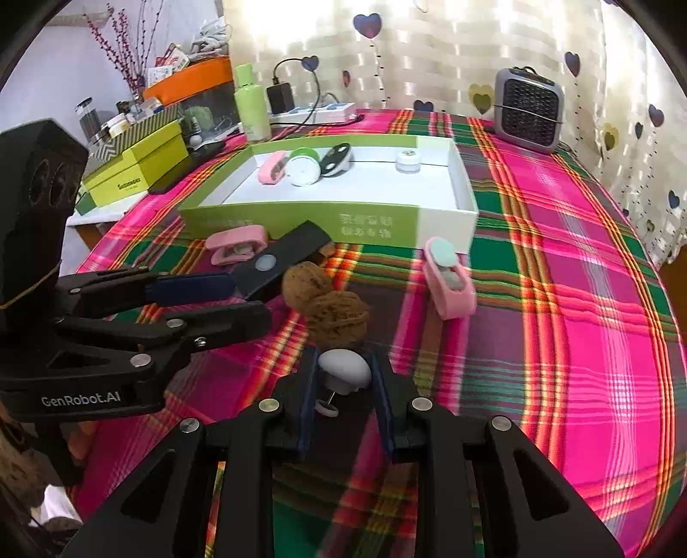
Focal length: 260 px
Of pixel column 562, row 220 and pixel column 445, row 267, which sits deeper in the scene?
pixel column 562, row 220
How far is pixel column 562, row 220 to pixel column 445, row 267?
about 17.2 centimeters
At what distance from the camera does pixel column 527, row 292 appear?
about 14.0 centimeters
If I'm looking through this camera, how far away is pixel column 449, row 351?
about 12.7 centimeters
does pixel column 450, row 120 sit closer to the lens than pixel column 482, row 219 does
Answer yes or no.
no
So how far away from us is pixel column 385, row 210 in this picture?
about 15.8 centimeters
